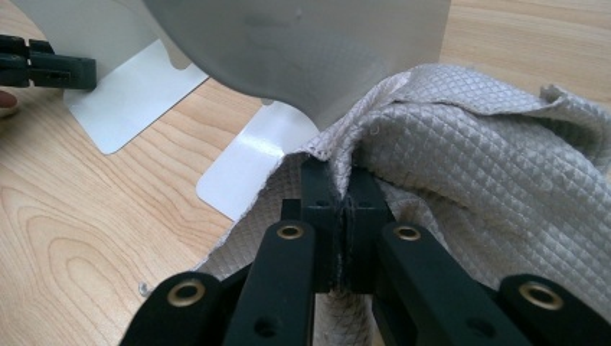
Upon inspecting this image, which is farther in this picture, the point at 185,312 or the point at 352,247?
the point at 352,247

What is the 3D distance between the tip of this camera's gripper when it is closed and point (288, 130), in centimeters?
9.0

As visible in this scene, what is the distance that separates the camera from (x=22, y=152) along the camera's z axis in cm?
23.6

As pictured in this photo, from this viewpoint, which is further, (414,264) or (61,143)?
(61,143)

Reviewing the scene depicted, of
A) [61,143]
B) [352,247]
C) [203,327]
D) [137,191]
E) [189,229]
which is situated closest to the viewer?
[203,327]

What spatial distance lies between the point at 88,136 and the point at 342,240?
22.8cm

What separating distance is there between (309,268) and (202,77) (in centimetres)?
21.5

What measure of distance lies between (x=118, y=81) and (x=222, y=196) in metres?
0.161

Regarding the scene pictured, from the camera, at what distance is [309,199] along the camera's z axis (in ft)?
0.267

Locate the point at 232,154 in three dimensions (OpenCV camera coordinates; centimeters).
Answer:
(-4.4, -1.1, 19.3)

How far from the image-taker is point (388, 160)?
0.097m

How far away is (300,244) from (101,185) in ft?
0.616

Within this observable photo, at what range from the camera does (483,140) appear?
0.088m

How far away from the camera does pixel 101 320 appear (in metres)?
0.155

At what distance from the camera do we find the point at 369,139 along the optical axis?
96 millimetres

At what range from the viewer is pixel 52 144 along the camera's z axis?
0.766 ft

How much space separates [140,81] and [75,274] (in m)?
0.153

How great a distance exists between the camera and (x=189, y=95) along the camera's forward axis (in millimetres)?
231

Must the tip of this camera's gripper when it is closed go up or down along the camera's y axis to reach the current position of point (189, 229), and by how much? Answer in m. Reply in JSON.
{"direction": "down", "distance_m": 0.025}

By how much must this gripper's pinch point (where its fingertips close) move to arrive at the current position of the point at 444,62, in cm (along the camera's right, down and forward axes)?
(8.0, -7.7, 8.6)

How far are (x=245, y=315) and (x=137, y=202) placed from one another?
166mm

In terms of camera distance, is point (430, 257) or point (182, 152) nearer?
point (430, 257)

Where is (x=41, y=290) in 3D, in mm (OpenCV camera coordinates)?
(-145, 65, 171)

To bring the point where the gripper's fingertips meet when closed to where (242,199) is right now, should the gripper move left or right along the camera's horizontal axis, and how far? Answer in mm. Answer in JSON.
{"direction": "left", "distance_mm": 43}

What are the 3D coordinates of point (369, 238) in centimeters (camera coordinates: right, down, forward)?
(1.6, 1.6, 7.8)

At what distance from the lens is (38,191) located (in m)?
0.211

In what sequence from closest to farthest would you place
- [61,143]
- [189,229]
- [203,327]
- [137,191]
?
[203,327] < [189,229] < [137,191] < [61,143]
